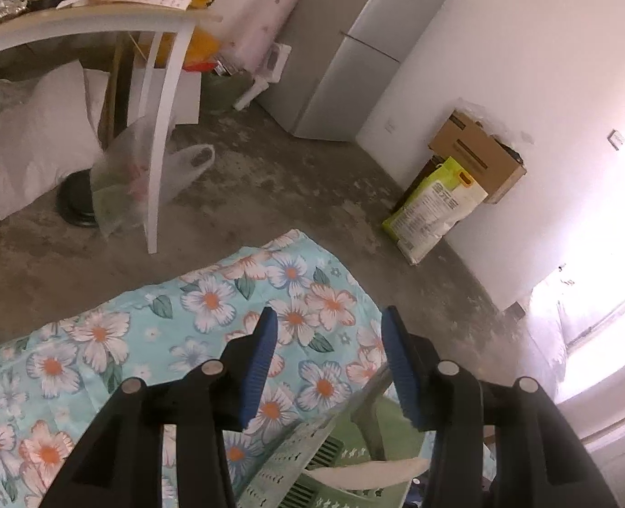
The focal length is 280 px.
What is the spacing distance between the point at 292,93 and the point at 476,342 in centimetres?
178.2

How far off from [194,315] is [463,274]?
1683 mm

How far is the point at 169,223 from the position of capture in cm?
91.0

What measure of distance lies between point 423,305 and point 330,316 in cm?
102.0

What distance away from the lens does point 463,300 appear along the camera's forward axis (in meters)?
1.401

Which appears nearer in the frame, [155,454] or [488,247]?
[155,454]

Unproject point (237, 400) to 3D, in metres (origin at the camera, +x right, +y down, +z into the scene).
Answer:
(-0.022, 0.042, 0.071)

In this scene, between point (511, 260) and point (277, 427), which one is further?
point (511, 260)

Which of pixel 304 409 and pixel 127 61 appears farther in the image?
pixel 127 61

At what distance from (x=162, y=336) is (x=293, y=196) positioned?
1.132 m

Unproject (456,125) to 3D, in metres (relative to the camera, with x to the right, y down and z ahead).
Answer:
(0.752, -0.673, 1.224)

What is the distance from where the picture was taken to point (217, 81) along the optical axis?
1.248 m

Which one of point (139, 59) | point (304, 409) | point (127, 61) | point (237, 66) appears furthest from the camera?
point (237, 66)

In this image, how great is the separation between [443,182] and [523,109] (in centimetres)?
73.8

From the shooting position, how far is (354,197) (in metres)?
1.538

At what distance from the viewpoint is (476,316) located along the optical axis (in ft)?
4.472

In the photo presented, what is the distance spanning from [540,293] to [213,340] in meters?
2.996

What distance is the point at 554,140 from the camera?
1019 mm

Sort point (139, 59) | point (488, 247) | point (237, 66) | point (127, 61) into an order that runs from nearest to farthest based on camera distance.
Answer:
point (127, 61) < point (139, 59) < point (237, 66) < point (488, 247)

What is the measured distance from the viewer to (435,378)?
7.3cm

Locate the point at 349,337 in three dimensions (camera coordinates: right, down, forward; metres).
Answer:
(0.044, 0.103, 0.333)

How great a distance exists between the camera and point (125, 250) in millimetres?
764

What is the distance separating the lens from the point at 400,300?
1183 millimetres
